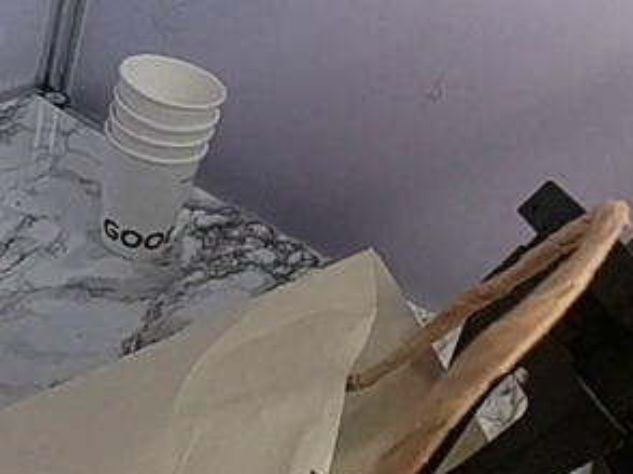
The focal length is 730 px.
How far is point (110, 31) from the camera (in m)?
0.849
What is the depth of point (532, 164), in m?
0.690
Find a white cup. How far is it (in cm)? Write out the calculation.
Position in the image: (145, 190)
Opposite edges: (101, 195), (180, 208)
Span in pixels = √((180 - 101)² + (208 - 195)²) = 80 px
True span ≈ 6.9 cm
Depth = focal length × true span / span in pixels = 730 × 6.9 / 80 = 63.0 cm
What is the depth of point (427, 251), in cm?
75.6
